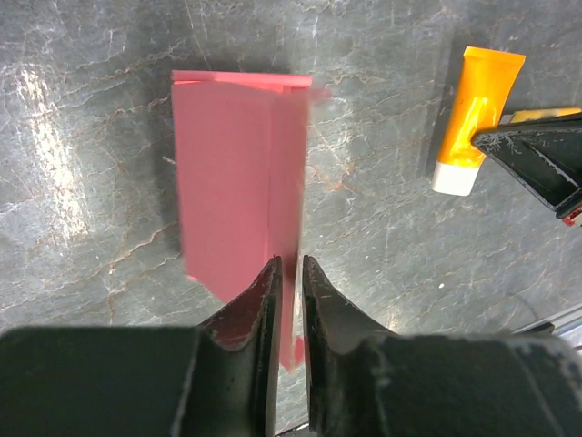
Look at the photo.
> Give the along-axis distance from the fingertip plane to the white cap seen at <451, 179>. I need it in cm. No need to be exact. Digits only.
15
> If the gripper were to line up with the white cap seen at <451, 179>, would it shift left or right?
right
